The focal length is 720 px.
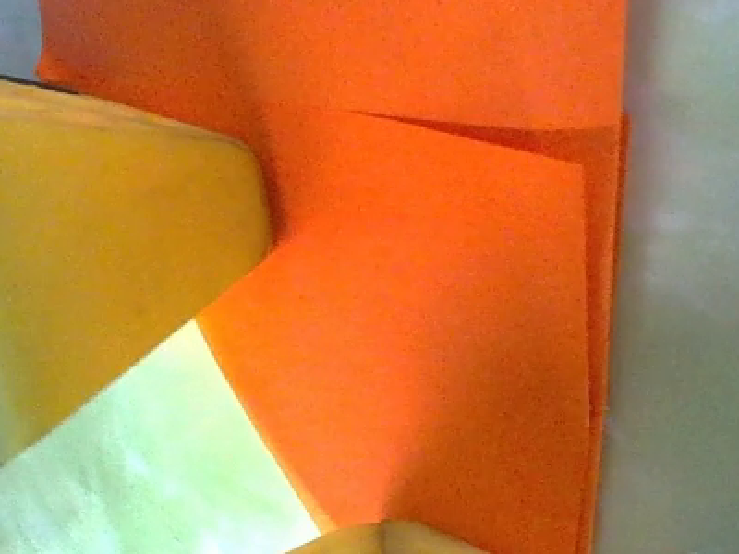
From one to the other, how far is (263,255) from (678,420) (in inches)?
1.98

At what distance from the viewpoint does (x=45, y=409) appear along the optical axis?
2.76 inches

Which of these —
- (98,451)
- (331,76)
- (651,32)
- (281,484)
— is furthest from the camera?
(98,451)

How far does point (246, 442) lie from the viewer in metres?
0.11

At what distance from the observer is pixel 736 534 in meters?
0.06

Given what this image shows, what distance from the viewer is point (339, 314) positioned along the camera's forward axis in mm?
88

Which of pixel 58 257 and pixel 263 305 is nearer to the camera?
pixel 58 257

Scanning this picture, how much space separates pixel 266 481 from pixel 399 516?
2.8 cm

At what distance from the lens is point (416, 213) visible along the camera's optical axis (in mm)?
75

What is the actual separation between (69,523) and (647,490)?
152mm

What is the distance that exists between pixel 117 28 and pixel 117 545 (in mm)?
112

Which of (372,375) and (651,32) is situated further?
(372,375)

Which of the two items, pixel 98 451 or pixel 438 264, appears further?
pixel 98 451

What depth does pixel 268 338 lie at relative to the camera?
3.87 inches

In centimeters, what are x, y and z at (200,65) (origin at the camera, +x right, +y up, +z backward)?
(-2.2, 2.7, -9.1)

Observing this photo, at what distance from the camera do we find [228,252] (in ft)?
0.28

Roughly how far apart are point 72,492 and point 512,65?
149 millimetres

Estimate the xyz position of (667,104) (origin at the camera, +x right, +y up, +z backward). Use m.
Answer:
(0.024, 0.014, -0.057)

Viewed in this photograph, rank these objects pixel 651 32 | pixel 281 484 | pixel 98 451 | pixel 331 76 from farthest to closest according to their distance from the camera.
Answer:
pixel 98 451, pixel 281 484, pixel 331 76, pixel 651 32

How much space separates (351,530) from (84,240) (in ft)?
0.15

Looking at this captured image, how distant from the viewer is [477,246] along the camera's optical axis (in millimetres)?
71

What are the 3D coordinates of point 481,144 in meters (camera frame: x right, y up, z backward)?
(0.010, 0.012, -0.068)

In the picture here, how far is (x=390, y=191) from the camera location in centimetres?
7.7
